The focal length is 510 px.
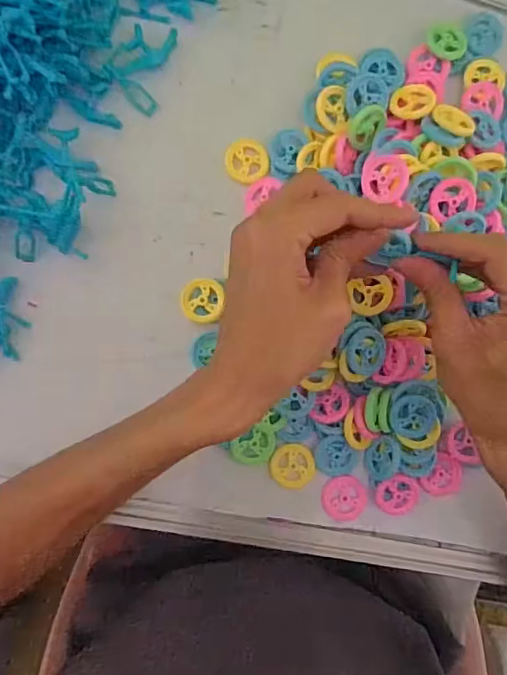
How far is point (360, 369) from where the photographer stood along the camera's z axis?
314 millimetres

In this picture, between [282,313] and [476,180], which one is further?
[476,180]

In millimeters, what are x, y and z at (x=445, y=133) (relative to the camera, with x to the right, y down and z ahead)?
(126, -133, 327)

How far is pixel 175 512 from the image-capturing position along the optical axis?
330 millimetres

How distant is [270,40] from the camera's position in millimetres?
362

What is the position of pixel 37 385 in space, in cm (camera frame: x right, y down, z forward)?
(-14.1, 3.3, 34.5)

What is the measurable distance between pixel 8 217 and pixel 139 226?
0.078m

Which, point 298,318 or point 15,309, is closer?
point 298,318

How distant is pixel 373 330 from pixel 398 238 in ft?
0.230

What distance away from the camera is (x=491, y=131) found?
0.346 m

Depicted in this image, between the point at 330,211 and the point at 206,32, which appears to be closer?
the point at 330,211

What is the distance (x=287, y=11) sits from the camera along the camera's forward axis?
364 millimetres

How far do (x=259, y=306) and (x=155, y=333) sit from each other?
134mm

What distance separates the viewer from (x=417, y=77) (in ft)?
1.168

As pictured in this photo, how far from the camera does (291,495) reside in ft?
1.111

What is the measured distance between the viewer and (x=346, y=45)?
359mm

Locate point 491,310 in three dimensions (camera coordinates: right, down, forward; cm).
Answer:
(11.7, -1.3, 24.1)

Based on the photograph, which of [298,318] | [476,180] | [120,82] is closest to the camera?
[298,318]

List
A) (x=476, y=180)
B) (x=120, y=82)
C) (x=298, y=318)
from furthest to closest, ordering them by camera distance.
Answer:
(x=120, y=82)
(x=476, y=180)
(x=298, y=318)

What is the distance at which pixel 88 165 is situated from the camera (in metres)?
0.342

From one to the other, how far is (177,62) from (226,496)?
0.962 feet

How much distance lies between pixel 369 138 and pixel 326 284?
14.9 centimetres

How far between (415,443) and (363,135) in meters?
0.207
